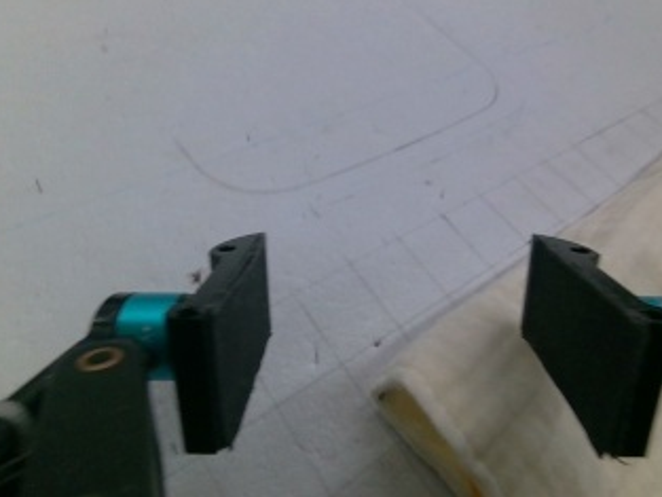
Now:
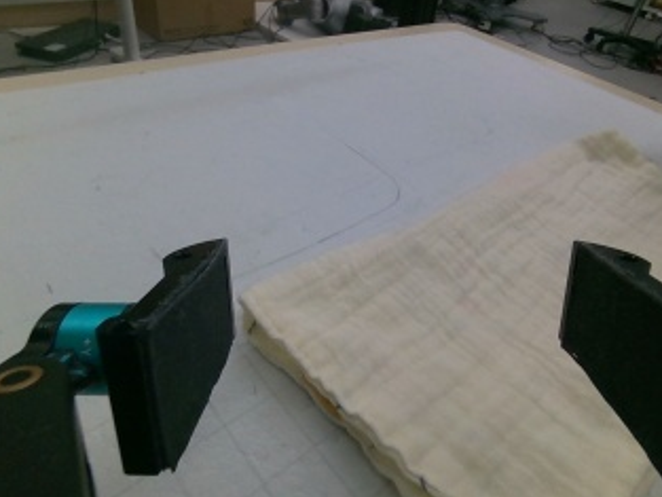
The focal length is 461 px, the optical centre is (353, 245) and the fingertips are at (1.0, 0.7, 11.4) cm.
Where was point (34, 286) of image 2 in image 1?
[19, 181]
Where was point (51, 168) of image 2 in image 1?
[42, 16]
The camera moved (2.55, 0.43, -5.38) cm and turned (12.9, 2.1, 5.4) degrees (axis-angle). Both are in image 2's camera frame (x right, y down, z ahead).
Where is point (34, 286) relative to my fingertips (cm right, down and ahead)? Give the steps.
In image 1: (19, 181)
Lens distortion: small
With the camera's turn undone = (19, 181) rotated by (-12.9, -2.1, -5.4) degrees = (-8, 318)
Parallax in x = -8 − 34 = -42 px
Pixels from centre = -8 − 353 = -361 px
Depth = (focal length × move right − pixels from centre × move ahead) ÷ parallax = (461 × 2.55 − (-361) × (-5.38)) ÷ (-42) = (1175.55 − 1942.18) ÷ (-42) = -766.63 ÷ (-42) = 18.3 cm
Right of the camera ≈ -12.8 cm
Down from the camera ≈ 1.6 cm
Offset = (right, down, depth) − fingertips = (-12.8, 1.6, 18.3) − (1.0, 0.7, 11.4) = (-13.8, 0.9, 6.9) cm
If I closed now, would that point be between the fingertips? no
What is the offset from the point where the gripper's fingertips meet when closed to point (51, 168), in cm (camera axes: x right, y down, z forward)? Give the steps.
In image 1: (42, 16)
Lens distortion: small
With the camera's turn undone = (42, 16) rotated by (-12.9, -2.1, -5.4) degrees = (27, 159)
Parallax in x = 27 − 51 = -24 px
Pixels from centre = 27 − 353 = -326 px
Depth = (focal length × move right − pixels from centre × move ahead) ÷ parallax = (461 × 2.55 − (-326) × (-5.38)) ÷ (-24) = (1175.55 − 1753.88) ÷ (-24) = -578.33 ÷ (-24) = 24.1 cm
Right of the camera ≈ -16.0 cm
Down from the camera ≈ -4.1 cm
Offset = (right, down, depth) − fingertips = (-16.0, -4.1, 24.1) − (1.0, 0.7, 11.4) = (-17.0, -4.8, 12.7) cm
If I closed now, would that point be between the fingertips? no
